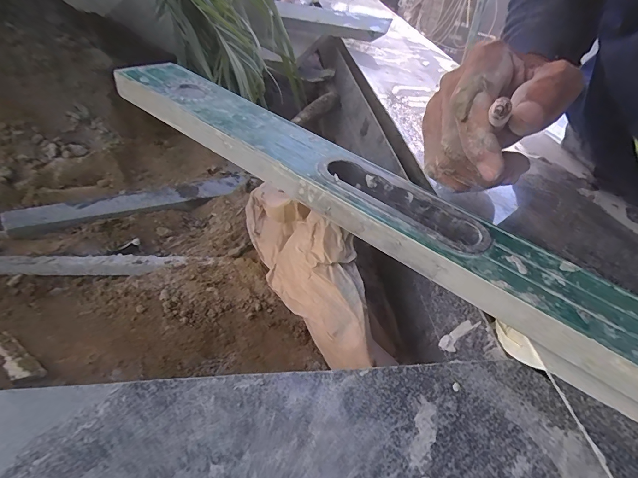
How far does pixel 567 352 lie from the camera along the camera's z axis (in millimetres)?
182

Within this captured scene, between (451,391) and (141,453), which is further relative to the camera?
(451,391)

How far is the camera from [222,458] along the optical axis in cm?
15.4

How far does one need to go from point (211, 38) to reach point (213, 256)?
1.104 ft

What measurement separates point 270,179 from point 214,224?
0.748ft

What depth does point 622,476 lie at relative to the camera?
148 mm

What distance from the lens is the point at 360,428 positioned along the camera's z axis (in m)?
0.169

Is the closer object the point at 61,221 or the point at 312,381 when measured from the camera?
the point at 312,381

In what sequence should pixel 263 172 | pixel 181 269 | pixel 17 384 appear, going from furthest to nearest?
pixel 181 269, pixel 17 384, pixel 263 172

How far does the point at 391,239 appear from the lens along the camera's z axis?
0.222m

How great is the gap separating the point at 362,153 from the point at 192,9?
30.0 cm

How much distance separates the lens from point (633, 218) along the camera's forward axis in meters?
0.325

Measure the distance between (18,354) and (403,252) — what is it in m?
0.318

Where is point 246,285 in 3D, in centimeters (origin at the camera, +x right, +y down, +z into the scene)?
(-7.1, 4.6, 36.5)

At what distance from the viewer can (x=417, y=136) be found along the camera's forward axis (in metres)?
0.387

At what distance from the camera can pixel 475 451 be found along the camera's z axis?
0.549 ft

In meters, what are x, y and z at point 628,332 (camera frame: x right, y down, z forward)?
(0.162, 0.049, 0.179)

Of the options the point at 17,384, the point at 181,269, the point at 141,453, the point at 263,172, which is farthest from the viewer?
the point at 181,269

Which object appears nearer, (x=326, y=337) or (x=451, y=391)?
(x=451, y=391)

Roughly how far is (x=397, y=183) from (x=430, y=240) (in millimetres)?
57

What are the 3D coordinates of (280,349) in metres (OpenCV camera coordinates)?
(-0.032, 0.096, 0.318)

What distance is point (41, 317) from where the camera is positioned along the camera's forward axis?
33.9cm

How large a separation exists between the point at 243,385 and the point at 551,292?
0.565ft
